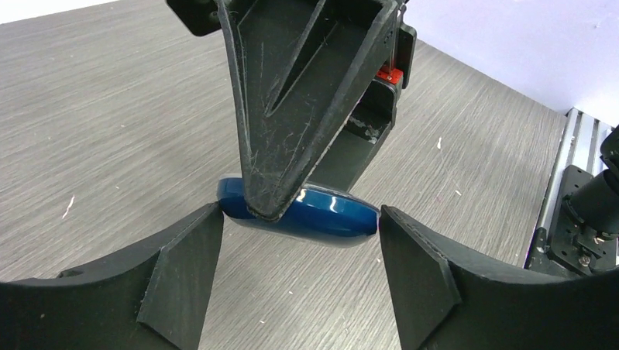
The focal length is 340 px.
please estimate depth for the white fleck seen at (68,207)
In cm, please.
Roughly 29.8 cm.
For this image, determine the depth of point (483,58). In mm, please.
Depth: 669 mm.
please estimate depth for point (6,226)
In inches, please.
It's roughly 10.9 in from the lens.
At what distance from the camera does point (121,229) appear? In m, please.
The depth is 0.295 m.
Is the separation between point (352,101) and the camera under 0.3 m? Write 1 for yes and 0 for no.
1
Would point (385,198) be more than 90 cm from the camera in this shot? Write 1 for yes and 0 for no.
0
